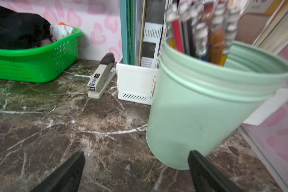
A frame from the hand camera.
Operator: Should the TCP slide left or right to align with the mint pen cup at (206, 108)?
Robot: right
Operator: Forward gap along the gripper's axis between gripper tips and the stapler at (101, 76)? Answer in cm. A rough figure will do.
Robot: 21 cm more.
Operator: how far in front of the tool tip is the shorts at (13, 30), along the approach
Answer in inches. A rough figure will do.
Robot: The shorts at (13, 30): 8 in.
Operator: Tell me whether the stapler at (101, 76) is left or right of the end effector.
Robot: Left, as far as I can tell.
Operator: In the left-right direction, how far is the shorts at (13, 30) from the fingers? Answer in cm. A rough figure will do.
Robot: Just about 28 cm left.
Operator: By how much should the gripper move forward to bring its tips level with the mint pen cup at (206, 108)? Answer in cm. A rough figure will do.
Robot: Around 2 cm forward.
